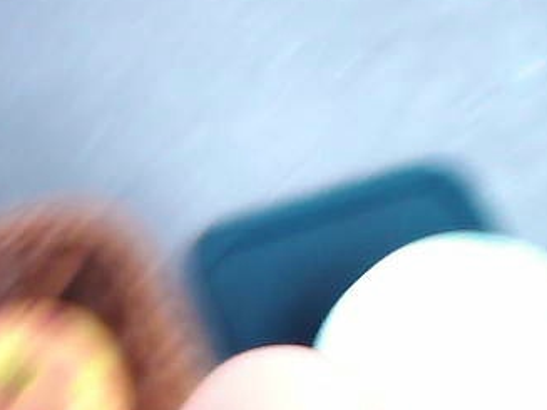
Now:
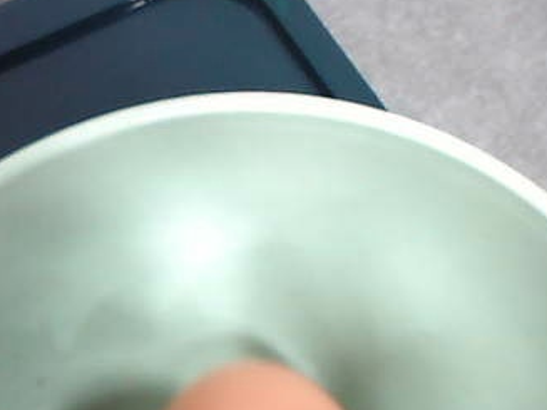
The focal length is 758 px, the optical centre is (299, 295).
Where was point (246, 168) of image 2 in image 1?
[467, 271]
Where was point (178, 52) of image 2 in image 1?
[418, 216]
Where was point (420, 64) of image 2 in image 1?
[530, 239]
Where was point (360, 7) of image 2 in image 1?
[504, 207]
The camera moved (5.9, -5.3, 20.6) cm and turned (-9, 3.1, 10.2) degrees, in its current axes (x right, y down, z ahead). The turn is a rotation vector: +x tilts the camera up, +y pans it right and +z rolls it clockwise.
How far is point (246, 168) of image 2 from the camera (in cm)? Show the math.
Same point in image 1: (467, 271)
Lens distortion: small
Corrected for the turn = (467, 271) rotated by (9, -3.1, -10.2) degrees = (410, 125)
Disparity in x = 410 - 246 = 164 px
Pixels from centre = 410 - 299 = 111 px
Depth = (focal length * move right - pixels from centre * move ahead) / disparity = (758 * 5.9 - 111 * 20.6) / 164 = (4472.2 - 2286.6) / 164 = 2185.6 / 164 = 13.3 cm
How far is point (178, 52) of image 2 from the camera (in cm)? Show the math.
Same point in image 1: (418, 216)
Lens distortion: small
Corrected for the turn = (418, 216) rotated by (9, -3.1, -10.2) degrees = (353, 77)
Disparity in x = 353 - 178 = 175 px
Pixels from centre = 353 - 299 = 54 px
Depth = (focal length * move right - pixels from centre * move ahead) / disparity = (758 * 5.9 - 54 * 20.6) / 175 = (4472.2 - 1112.4) / 175 = 3359.8 / 175 = 19.2 cm
